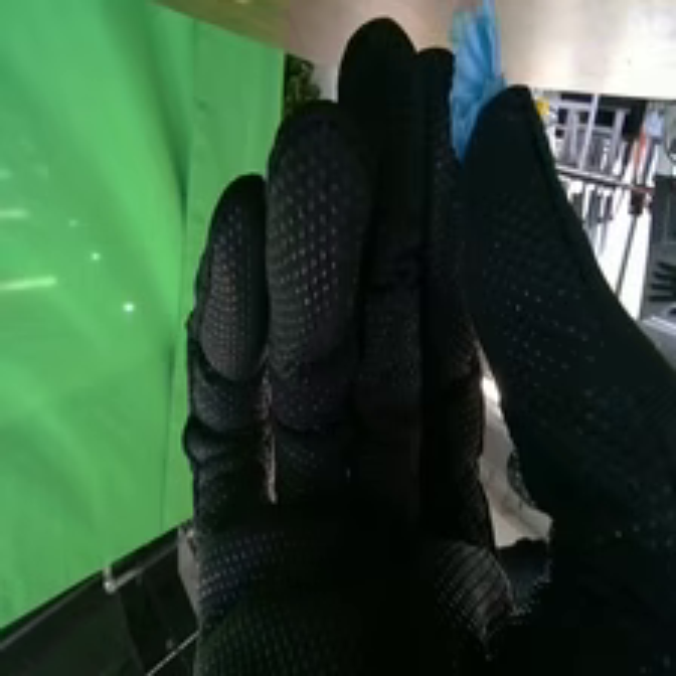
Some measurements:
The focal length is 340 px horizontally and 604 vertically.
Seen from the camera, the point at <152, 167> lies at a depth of 108cm.
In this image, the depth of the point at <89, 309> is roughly 106cm.
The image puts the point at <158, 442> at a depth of 127cm.
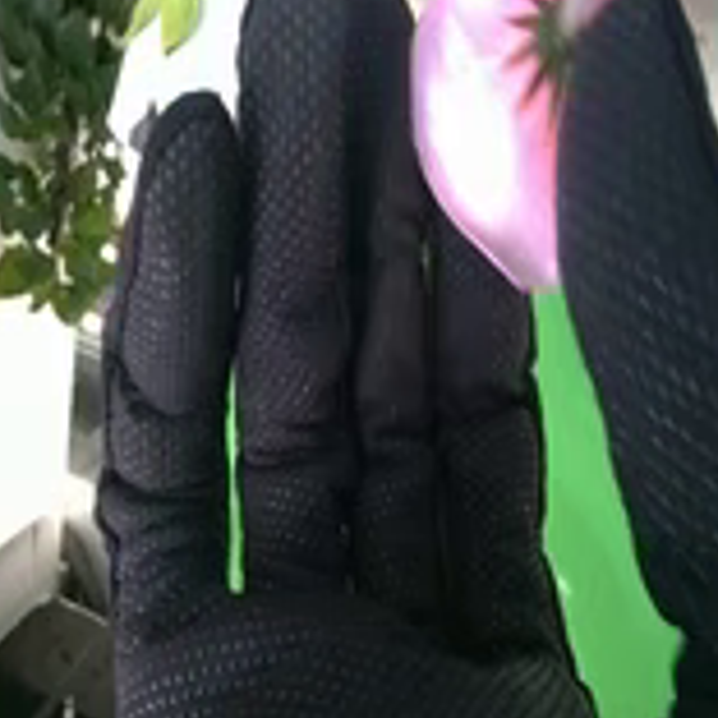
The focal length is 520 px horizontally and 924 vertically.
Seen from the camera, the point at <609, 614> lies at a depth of 126cm.
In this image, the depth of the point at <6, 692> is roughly 276cm.
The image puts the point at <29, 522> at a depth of 325cm.
